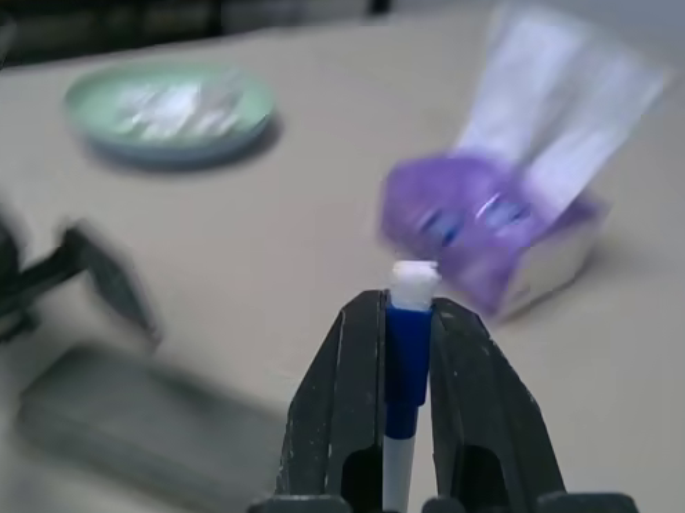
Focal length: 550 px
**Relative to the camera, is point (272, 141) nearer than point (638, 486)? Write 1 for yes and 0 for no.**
0

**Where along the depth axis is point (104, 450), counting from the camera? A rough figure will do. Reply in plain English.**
About 26 cm from the camera.

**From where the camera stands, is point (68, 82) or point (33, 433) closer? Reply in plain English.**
The nearer one is point (33, 433).

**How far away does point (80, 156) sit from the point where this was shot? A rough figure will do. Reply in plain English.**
I'd estimate 47 cm.

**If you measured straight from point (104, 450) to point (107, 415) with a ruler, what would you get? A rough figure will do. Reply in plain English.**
Straight line: 2 cm.

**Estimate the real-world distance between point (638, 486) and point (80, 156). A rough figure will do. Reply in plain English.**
Close to 47 cm.

